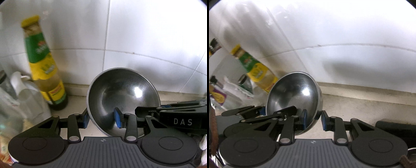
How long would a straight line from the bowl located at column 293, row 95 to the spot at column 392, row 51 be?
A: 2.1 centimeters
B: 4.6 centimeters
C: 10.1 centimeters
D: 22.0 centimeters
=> D
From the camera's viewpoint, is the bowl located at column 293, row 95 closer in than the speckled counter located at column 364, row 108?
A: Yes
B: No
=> A
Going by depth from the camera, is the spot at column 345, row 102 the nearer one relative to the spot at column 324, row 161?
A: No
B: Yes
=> A
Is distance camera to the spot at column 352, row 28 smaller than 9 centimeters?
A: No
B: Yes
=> A
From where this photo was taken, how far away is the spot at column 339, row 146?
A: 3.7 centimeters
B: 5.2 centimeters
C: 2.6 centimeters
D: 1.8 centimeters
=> B
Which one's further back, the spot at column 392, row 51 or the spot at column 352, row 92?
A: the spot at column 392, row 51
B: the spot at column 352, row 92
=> B
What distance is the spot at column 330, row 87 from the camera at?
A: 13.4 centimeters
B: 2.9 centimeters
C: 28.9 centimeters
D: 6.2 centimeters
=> C
